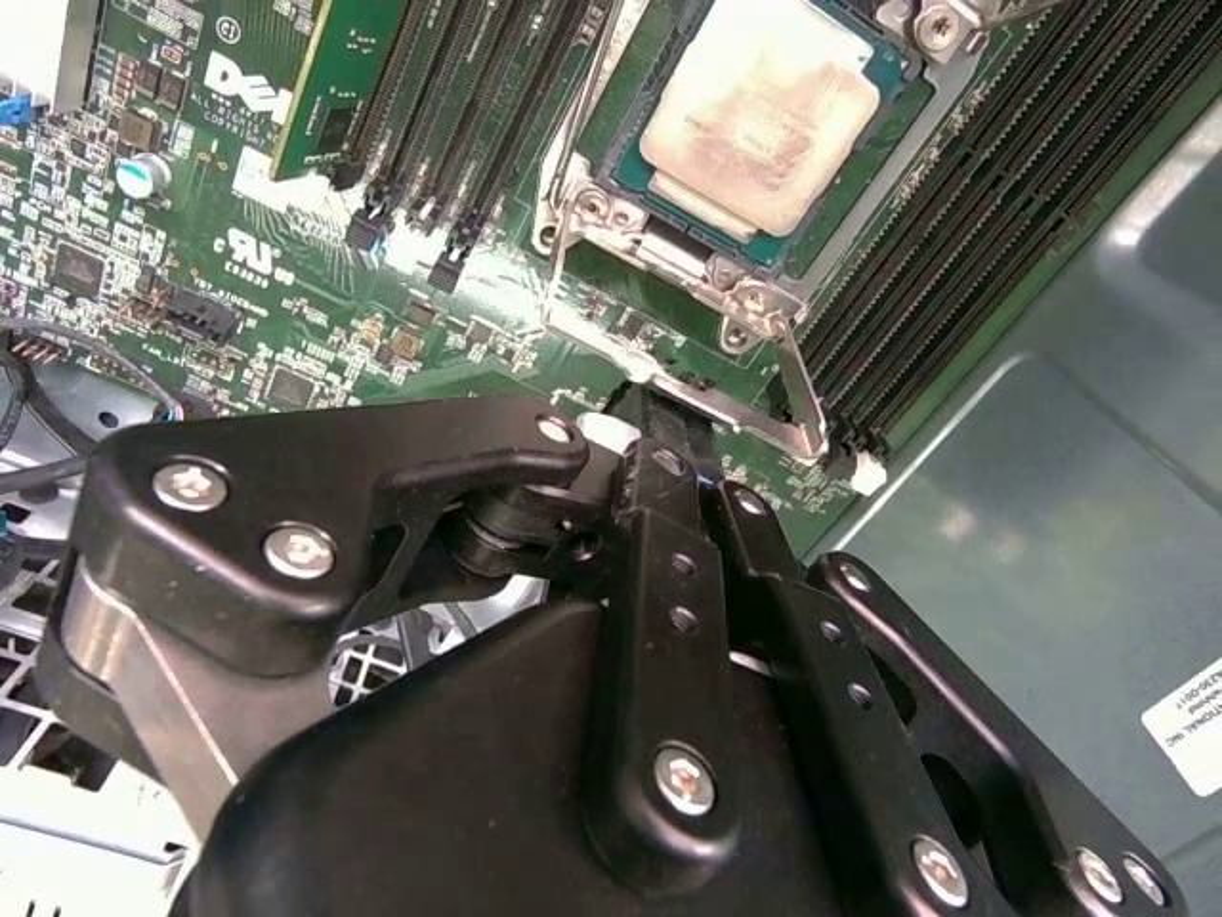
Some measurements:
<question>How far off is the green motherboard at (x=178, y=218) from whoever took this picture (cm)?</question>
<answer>Depth: 18.5 cm.</answer>
